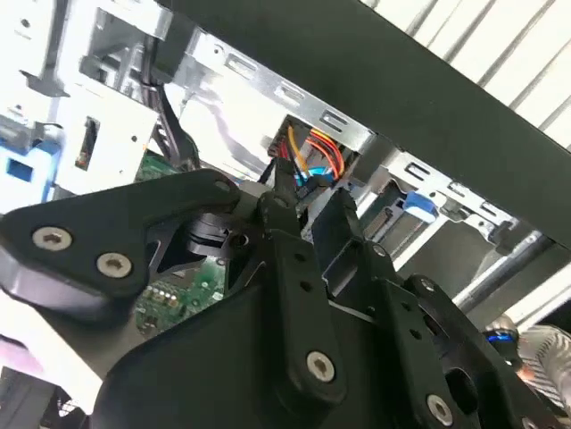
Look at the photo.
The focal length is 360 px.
Depth of the spot at pixel (384,312) from the viewer?
(A) 0.167 meters
(B) 0.049 meters
(C) 0.090 meters
C
Estimate how far from the lens the spot at pixel (322,415) is.
(A) 0.256 meters
(B) 0.098 meters
(C) 0.060 meters
(D) 0.158 meters
C
i need the depth for the spot at pixel (275,44)
(A) 0.336 meters
(B) 0.155 meters
B
How far is the spot at pixel (477,138) from me, looking through this camera?
(A) 0.105 meters
(B) 0.064 meters
(C) 0.170 meters
C
How far is the spot at pixel (136,54) from me, looking through this camera?
(A) 0.187 meters
(B) 0.066 meters
(C) 0.111 meters
(D) 0.039 meters
A
